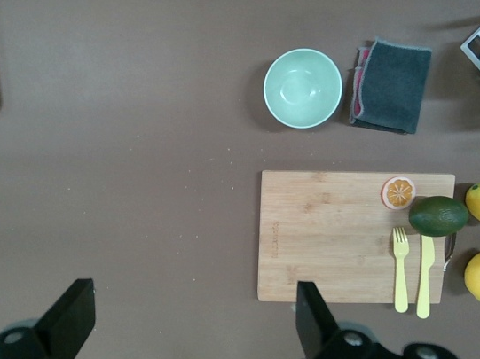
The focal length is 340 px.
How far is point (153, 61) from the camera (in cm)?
57.5
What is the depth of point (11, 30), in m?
0.573
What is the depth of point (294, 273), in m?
0.608
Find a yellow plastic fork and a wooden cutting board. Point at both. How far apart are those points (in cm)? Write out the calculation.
Yellow plastic fork: at (399, 236), depth ≈ 58.4 cm
Wooden cutting board: at (326, 221), depth ≈ 59.2 cm
Gap in the image plane ≈ 12.6 cm
Depth gap = 59.2 - 58.4 = 0.8 cm
Straight-line distance = sqrt(gap in the image plane^2 + depth gap^2) = sqrt(12.6^2 + 0.8^2) = 12.6 cm
